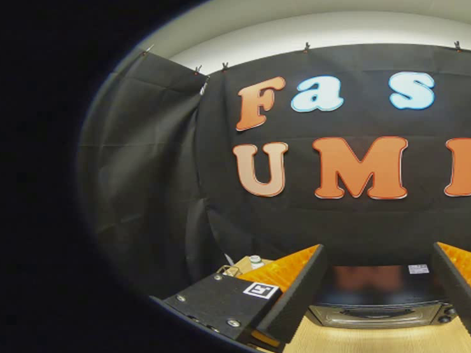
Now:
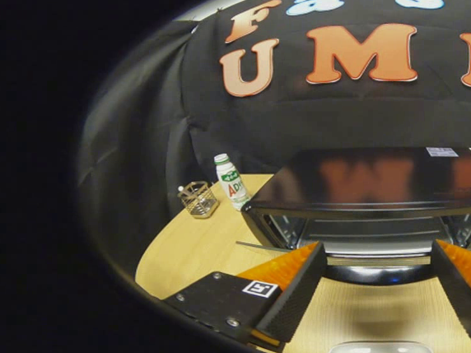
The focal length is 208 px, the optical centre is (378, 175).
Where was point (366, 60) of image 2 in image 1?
[365, 179]
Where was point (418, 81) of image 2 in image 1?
[408, 197]
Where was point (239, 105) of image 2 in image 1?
[254, 201]
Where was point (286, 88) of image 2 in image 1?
[297, 194]
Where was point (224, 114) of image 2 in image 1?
[240, 203]
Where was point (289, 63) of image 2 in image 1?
[299, 173]
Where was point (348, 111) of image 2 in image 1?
[349, 221]
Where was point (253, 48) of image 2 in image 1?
[264, 148]
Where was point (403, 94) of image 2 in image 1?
[395, 208]
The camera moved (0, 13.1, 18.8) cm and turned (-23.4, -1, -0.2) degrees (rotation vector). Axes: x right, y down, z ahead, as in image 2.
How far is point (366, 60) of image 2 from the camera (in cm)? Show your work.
In image 1: (365, 179)
Lens distortion: too large to triangulate
Depth ≈ 65.7 cm
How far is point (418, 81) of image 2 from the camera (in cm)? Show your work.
In image 1: (408, 197)
Lens distortion: too large to triangulate
Depth ≈ 68.9 cm
